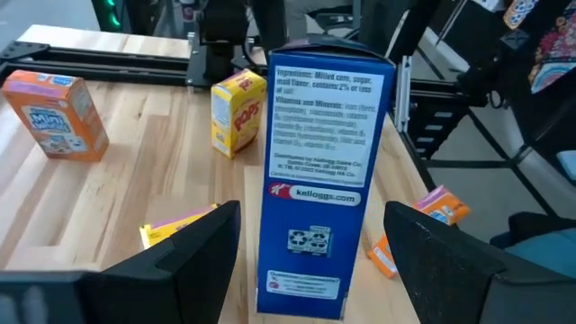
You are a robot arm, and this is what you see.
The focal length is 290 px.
Suppose the orange box located at [49, 98] gets bumped leftward in the photo. Does that move it toward the centre? no
A person stands in front of the camera, facing it. Which of their hands, left or right, is farther from the orange box located at [49, 98]? left
